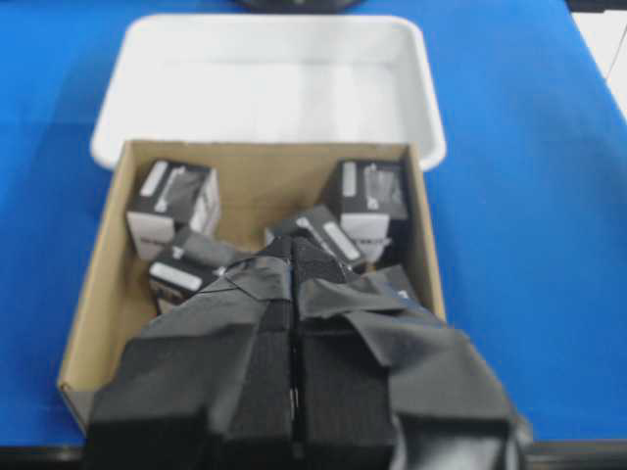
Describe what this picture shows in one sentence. A dark gripper reaches over an open cardboard box holding several small black and white boxes, with an empty white tray behind it on a blue surface.
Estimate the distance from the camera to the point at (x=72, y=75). 25.7 in
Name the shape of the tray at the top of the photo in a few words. Rectangular with rounded corners
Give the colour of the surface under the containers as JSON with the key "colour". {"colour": "blue"}
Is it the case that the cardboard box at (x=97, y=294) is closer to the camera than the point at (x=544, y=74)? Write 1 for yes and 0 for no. 1
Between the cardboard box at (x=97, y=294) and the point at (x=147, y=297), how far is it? 2.7 in
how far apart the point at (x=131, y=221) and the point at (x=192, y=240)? 2.1 in
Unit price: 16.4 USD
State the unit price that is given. 16.4 USD
